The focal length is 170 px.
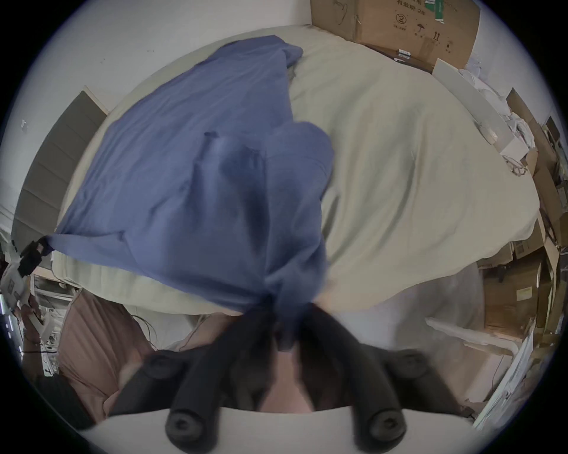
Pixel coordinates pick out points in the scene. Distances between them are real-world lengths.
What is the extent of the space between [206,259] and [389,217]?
0.165 meters

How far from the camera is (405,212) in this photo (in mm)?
136

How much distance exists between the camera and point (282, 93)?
17.1cm

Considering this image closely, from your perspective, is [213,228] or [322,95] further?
[322,95]

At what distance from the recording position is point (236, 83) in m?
0.176

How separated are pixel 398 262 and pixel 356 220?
0.062m

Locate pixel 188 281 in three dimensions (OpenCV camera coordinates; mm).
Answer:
(-79, 45, 120)

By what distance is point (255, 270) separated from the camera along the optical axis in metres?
0.119

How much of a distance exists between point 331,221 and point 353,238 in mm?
25

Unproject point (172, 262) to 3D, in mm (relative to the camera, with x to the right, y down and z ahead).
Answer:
(-95, 30, 121)

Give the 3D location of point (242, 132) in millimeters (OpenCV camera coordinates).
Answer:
(-42, -97, 150)

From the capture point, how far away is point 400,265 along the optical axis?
136 millimetres

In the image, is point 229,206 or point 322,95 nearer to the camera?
point 229,206

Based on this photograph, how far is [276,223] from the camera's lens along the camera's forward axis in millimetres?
117

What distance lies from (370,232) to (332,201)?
4.3 cm

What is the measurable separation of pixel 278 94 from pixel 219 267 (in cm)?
21.0

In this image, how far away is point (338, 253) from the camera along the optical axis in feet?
0.449

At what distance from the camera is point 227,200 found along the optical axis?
0.131 meters

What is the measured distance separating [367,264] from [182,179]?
192 mm

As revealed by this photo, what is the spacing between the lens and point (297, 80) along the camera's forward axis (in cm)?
19.2
